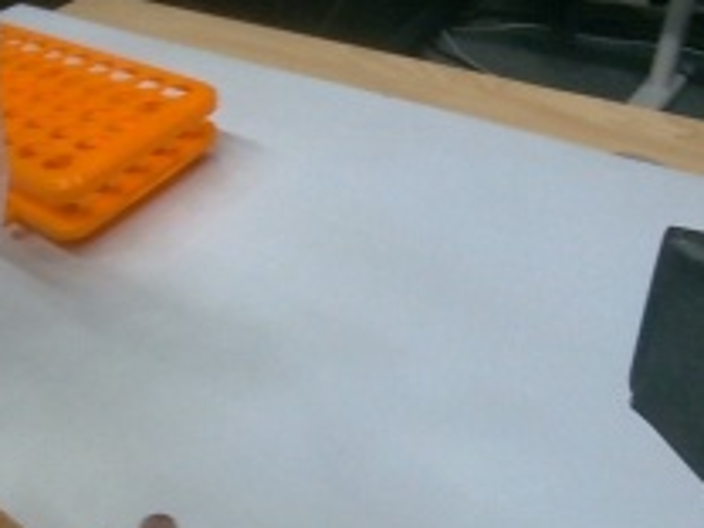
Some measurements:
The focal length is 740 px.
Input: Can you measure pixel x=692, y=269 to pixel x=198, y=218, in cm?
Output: roughly 33.0 centimeters
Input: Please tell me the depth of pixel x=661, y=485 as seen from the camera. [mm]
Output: roughly 282 millimeters
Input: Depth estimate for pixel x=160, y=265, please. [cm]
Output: roughly 36.4 centimeters
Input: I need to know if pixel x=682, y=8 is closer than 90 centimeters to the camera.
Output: no
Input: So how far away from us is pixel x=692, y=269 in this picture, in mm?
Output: roughly 88 millimeters
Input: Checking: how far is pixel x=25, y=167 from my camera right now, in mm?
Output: roughly 348 millimeters
